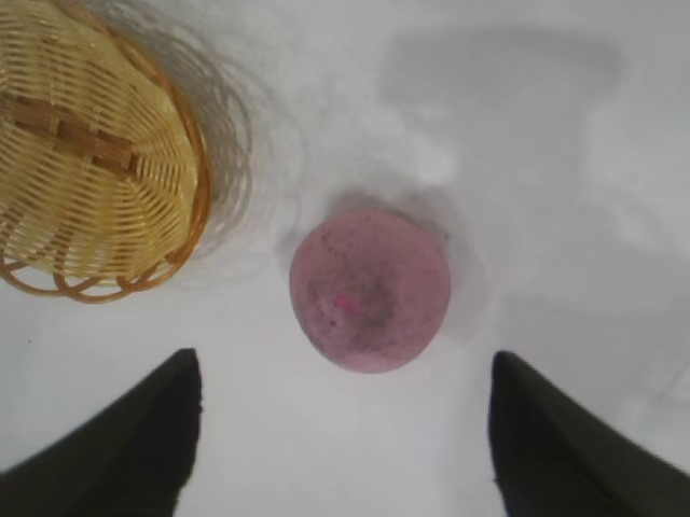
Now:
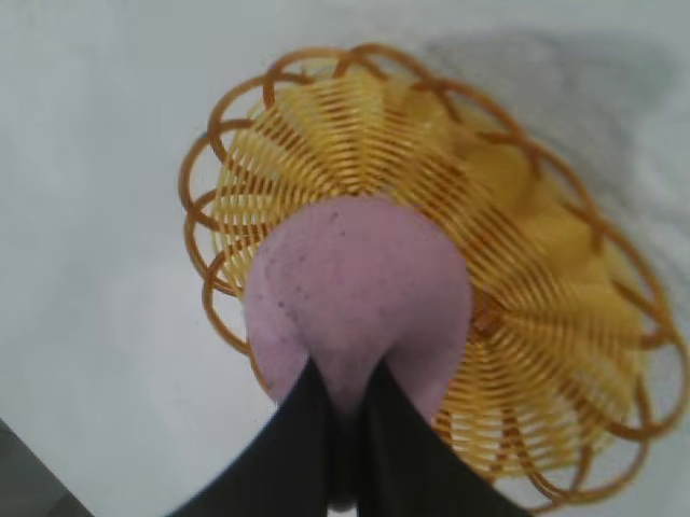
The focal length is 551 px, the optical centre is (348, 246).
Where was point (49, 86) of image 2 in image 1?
out of view
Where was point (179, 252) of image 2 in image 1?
out of view
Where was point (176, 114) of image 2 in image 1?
out of view
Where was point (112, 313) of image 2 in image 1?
out of view
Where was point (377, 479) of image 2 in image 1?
on the gripper
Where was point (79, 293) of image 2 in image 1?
out of view
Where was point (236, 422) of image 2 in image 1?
[34, 345]
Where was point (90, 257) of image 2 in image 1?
out of view
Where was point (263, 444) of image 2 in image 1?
on the gripper
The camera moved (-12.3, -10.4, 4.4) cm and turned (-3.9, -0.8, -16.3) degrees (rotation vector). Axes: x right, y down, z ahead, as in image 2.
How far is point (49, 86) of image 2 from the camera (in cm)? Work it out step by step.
Same point in image 1: out of view, so can't triangulate
Estimated depth ≈ 27.9 cm
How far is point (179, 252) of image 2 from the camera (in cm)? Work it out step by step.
Same point in image 1: out of view, so can't triangulate
Estimated depth ≈ 27.0 cm
